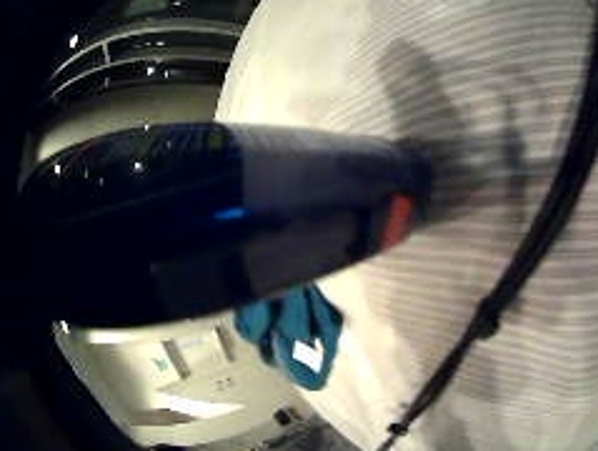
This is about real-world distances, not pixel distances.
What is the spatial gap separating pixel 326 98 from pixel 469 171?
0.119 metres

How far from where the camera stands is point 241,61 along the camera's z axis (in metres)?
0.351

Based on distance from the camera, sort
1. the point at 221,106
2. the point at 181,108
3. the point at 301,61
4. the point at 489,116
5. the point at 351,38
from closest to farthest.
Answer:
the point at 489,116 < the point at 351,38 < the point at 301,61 < the point at 221,106 < the point at 181,108

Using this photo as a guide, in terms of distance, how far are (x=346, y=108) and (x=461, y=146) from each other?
0.084m

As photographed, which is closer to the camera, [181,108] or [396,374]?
[396,374]

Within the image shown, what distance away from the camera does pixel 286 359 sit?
0.276 m

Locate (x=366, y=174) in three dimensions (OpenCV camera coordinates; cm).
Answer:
(2.1, -1.6, 5.9)

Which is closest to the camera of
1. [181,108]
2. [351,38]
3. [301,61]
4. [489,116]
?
[489,116]

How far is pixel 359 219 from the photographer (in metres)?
0.059

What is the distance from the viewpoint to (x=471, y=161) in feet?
0.204

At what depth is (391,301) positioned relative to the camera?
0.375ft

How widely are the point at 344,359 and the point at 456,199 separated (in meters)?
0.175

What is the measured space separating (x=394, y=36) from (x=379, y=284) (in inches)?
6.25

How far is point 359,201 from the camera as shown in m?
0.058

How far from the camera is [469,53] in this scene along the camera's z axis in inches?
1.82

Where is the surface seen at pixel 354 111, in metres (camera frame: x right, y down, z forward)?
(0.034, -0.075, 0.117)

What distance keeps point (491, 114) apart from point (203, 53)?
190.2 cm

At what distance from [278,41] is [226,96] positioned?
35.1 centimetres

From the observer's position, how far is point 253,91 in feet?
0.906

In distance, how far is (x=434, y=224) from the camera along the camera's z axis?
0.084 metres

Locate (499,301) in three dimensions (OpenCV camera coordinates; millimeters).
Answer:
(85, 39, 56)

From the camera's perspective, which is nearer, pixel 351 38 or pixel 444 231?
pixel 444 231
